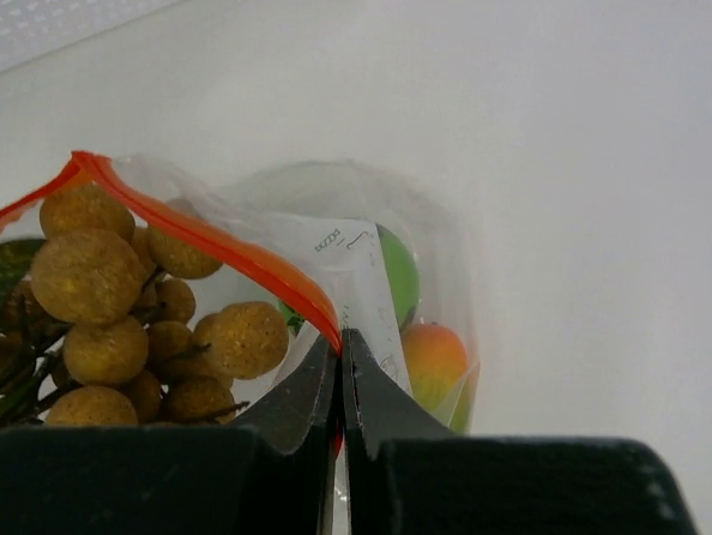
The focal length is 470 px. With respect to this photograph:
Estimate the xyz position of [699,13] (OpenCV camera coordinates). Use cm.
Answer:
(33.9, -25.1, 46.7)

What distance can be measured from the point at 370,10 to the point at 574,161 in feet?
0.688

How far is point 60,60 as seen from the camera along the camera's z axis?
32.2cm

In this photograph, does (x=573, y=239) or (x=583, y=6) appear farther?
(x=583, y=6)

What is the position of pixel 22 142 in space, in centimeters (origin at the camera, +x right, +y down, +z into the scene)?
(-21.9, -8.2, 30.5)

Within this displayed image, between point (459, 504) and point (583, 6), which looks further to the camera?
point (583, 6)

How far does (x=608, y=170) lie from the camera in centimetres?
39.5

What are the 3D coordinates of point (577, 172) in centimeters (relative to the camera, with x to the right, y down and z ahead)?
(18.3, -7.9, 38.8)

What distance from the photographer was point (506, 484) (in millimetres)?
32

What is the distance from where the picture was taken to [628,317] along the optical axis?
1.195ft

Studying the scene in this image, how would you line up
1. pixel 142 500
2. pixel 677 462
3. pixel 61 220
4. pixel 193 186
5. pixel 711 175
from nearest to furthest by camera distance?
1. pixel 142 500
2. pixel 61 220
3. pixel 193 186
4. pixel 677 462
5. pixel 711 175

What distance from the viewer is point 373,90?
1.209ft

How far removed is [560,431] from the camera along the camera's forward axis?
1.084ft

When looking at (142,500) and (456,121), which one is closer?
(142,500)

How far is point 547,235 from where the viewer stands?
36.7cm

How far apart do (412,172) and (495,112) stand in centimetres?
9.5

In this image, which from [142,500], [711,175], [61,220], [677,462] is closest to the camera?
[142,500]

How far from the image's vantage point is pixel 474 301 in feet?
1.119

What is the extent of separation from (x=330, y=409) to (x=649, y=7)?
0.543 meters

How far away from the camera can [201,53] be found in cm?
34.7

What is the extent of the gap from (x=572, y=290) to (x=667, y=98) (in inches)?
8.68

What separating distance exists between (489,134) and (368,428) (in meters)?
0.349

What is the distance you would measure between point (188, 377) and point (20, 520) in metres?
0.141
